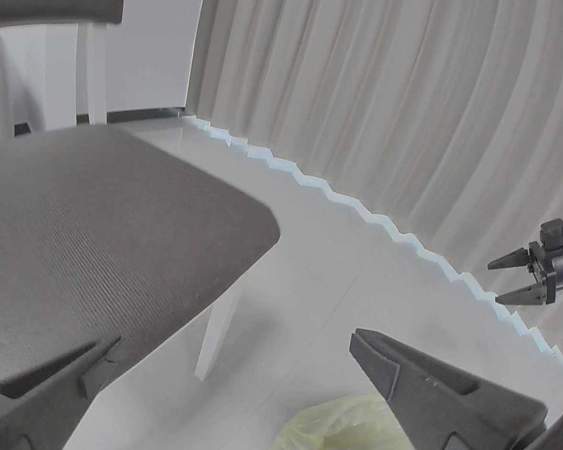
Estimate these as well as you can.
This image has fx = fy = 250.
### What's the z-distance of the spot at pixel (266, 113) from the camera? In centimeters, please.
152.2 centimeters

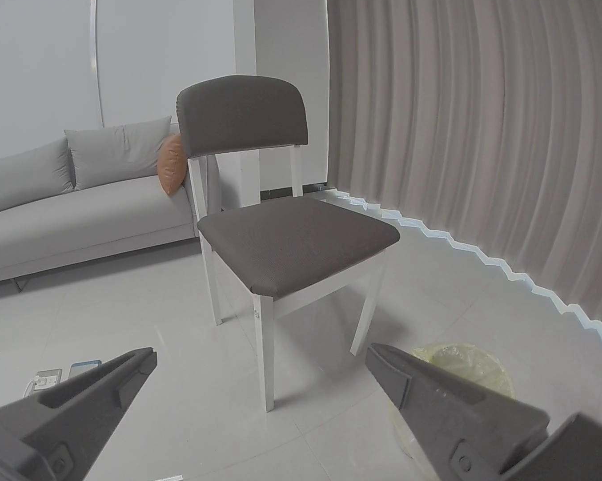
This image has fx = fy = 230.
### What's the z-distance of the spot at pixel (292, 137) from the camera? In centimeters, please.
66.0 centimeters

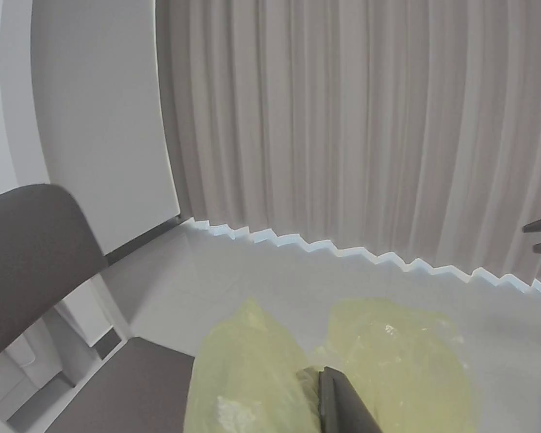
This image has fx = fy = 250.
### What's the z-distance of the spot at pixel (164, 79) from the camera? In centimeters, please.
179.9 centimeters

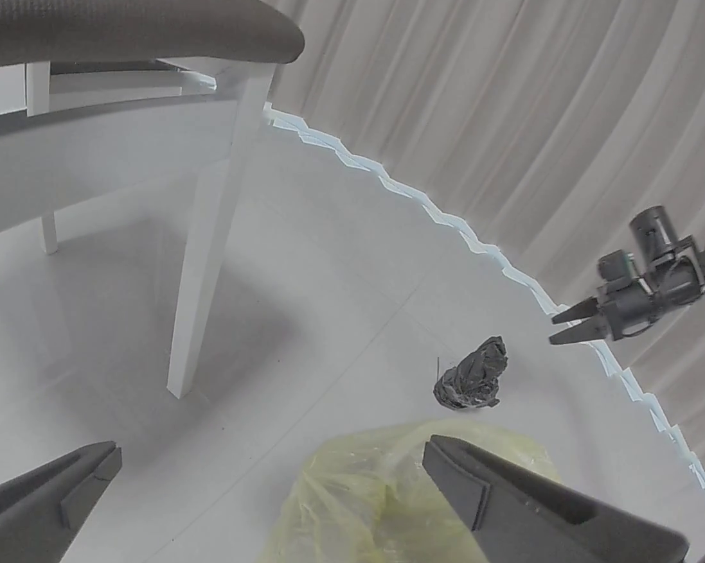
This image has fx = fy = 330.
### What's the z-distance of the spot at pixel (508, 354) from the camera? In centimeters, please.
88.1 centimeters

